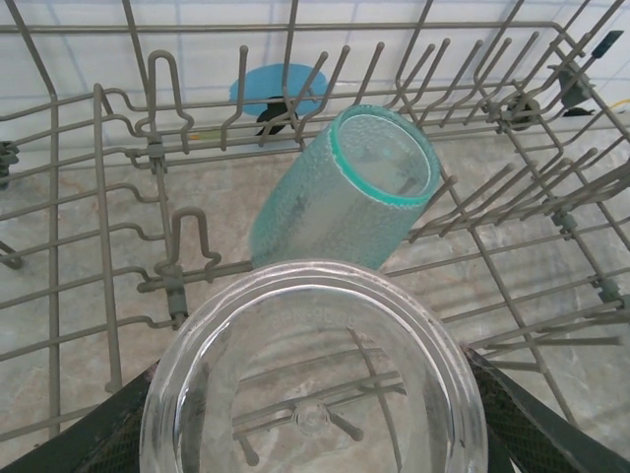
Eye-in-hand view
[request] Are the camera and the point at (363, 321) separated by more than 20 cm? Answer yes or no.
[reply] no
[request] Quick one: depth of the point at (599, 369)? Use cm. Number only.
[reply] 29
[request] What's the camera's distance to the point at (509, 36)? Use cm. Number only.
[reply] 35
